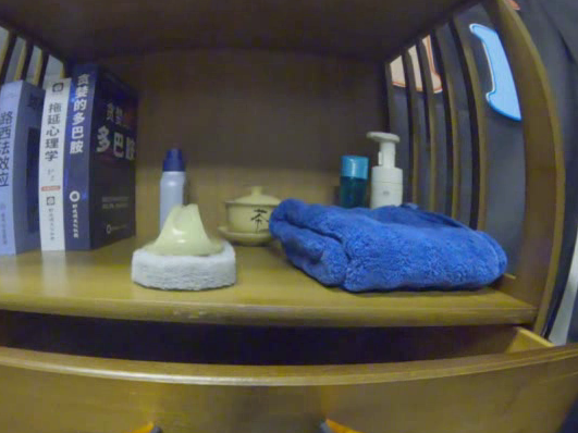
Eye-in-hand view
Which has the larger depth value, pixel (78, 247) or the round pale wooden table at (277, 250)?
Not visible
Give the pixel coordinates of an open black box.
Can't see any open black box
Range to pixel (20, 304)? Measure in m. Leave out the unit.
0.170
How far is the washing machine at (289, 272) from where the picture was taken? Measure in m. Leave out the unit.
Not in view
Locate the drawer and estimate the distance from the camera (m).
(212, 412), 0.111 metres
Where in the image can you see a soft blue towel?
(386, 247)
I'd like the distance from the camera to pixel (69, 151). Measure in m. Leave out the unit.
0.341
